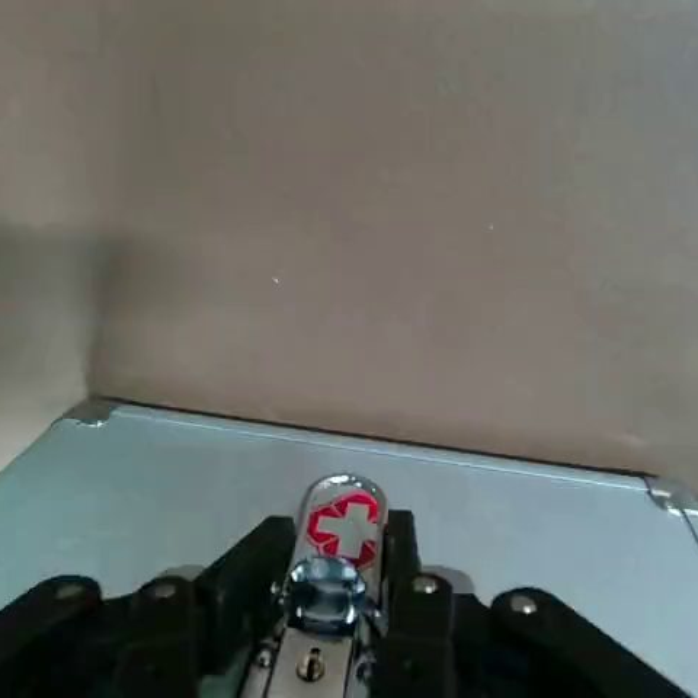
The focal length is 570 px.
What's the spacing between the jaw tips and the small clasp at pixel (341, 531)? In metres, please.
0.009 metres
